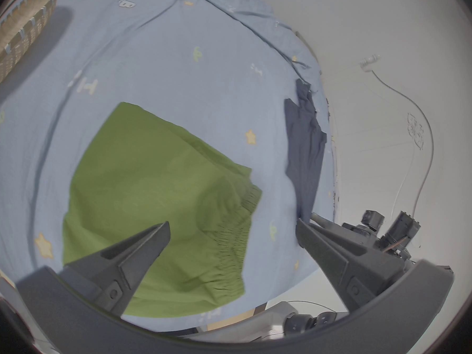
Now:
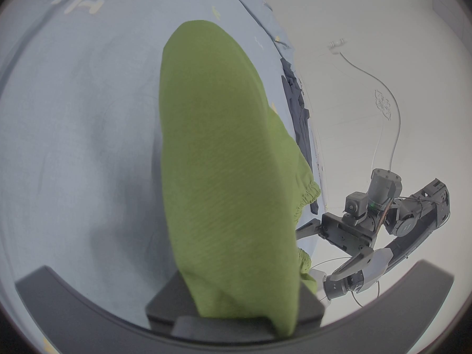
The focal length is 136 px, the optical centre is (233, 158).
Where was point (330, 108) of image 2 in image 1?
[356, 132]
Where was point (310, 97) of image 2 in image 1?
[337, 119]
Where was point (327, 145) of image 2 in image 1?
[349, 173]
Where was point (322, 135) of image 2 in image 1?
[345, 161]
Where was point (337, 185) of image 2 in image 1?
[351, 220]
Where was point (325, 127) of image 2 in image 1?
[349, 153]
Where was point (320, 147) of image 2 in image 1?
[341, 175]
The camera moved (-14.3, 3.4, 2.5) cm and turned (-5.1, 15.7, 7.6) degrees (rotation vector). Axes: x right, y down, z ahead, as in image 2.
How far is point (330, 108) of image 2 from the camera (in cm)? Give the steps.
In image 1: (356, 132)
Lens distortion: too large to triangulate
Estimated depth ≈ 81.1 cm
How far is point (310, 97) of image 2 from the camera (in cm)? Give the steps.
In image 1: (337, 119)
Lens distortion: too large to triangulate
Estimated depth ≈ 91.7 cm
